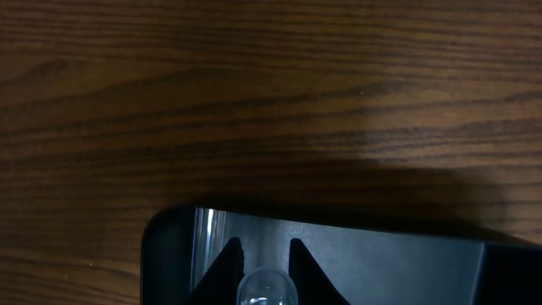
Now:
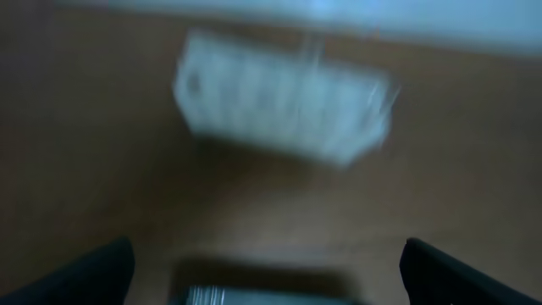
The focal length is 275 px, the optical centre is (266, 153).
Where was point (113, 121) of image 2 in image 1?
out of view
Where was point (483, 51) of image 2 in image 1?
out of view
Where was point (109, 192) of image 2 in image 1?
[49, 46]
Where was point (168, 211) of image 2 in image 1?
[151, 76]
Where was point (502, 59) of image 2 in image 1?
out of view
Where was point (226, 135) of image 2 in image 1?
out of view
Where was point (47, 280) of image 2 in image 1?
on the gripper
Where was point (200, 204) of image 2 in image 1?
[204, 62]
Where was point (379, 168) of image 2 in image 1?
out of view
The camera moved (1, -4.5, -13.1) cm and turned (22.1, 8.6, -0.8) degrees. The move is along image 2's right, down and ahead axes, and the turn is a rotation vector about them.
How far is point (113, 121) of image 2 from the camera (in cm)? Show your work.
Same point in image 1: out of view, so can't triangulate
Depth: about 30.4 cm
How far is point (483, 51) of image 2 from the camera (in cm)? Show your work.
Same point in image 1: out of view, so can't triangulate
Depth: about 36.4 cm
